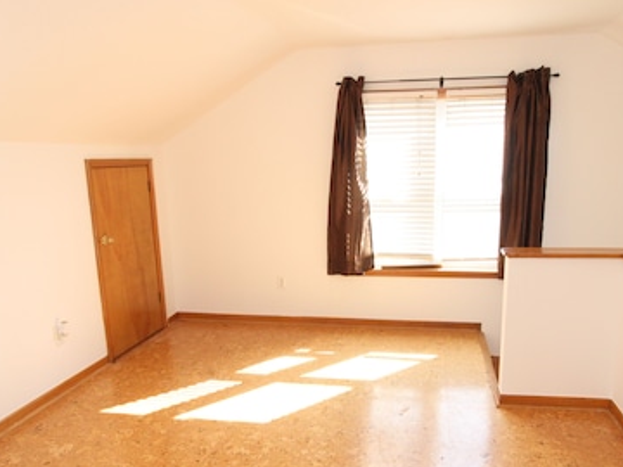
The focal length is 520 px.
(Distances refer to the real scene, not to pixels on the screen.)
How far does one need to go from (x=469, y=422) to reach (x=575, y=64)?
2.90 metres

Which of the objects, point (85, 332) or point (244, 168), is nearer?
point (85, 332)

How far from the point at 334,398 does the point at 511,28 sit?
115 inches

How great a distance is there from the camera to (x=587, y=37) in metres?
4.01

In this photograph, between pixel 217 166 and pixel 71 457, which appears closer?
pixel 71 457

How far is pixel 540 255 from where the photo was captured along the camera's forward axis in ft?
9.42

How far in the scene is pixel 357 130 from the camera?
14.4 feet

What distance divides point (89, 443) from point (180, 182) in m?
2.65

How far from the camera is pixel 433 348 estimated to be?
4.09 metres

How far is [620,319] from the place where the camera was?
2.84m

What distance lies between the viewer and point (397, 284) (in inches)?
181

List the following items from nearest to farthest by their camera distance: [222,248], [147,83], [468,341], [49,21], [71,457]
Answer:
[49,21], [71,457], [147,83], [468,341], [222,248]

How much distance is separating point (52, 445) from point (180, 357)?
134 cm

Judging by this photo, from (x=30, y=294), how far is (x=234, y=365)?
1.45 meters

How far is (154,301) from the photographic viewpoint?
4722 mm

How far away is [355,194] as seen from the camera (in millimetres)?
4447

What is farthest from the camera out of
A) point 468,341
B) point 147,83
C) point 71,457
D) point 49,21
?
point 468,341

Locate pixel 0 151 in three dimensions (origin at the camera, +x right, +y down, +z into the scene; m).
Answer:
(-1.77, -0.45, 3.13)

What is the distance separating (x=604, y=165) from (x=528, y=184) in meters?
0.62

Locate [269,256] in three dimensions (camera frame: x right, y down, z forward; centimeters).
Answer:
(-39, 24, 486)

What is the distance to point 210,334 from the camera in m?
4.67

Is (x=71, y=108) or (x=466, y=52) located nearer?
(x=71, y=108)

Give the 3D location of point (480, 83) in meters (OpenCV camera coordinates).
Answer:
(1.36, -1.18, 4.22)
